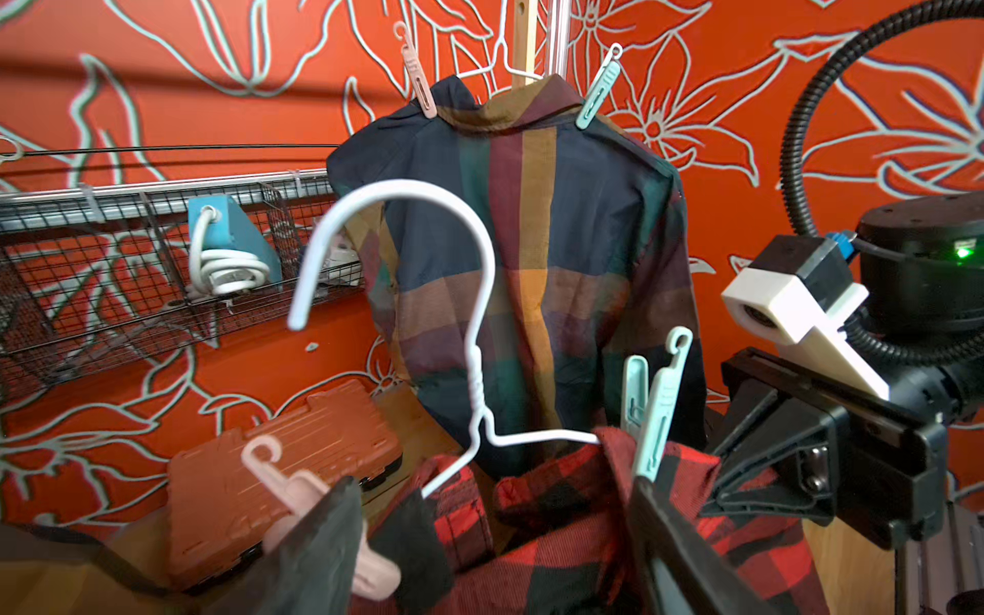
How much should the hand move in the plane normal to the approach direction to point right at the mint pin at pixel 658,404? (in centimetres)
7.4 cm right, then 2.5 cm down

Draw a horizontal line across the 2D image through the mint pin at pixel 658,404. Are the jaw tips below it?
yes

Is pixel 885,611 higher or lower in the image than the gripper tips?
lower

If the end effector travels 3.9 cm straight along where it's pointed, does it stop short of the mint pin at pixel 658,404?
yes

